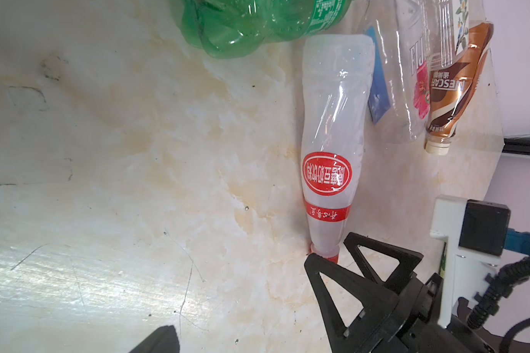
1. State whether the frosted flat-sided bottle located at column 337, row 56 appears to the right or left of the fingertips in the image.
Right
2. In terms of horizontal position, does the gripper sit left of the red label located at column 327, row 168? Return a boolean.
True
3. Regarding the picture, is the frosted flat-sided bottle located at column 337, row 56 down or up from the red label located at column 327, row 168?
Up
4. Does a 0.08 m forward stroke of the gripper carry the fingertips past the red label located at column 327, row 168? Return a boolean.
False
